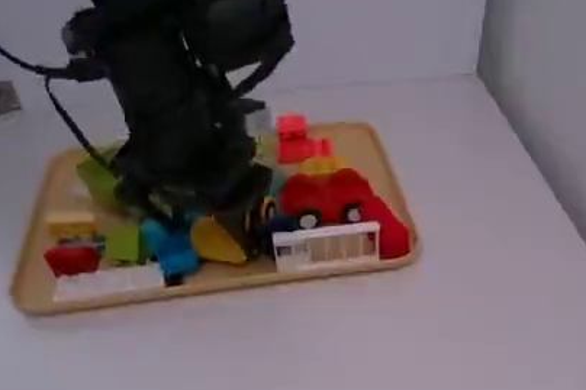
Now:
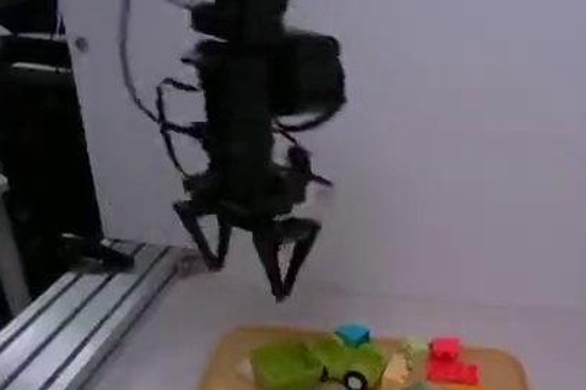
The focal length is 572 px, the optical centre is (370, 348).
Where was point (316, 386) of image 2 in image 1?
hidden
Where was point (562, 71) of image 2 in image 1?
out of view
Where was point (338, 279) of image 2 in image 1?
hidden
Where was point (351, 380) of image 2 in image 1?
hidden
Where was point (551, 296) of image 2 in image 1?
[397, 58]
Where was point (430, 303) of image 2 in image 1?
[273, 92]
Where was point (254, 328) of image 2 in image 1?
[84, 150]
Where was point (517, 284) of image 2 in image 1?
[358, 52]
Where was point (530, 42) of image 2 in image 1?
out of view
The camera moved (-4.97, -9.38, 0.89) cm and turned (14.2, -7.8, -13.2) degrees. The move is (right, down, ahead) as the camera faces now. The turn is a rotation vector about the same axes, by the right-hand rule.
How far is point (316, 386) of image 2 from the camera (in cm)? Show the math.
Same point in image 1: hidden, so can't triangulate
Depth by eye ~ 66.1 cm
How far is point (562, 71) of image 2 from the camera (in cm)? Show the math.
Same point in image 1: out of view, so can't triangulate
Depth by eye ~ 66.1 cm
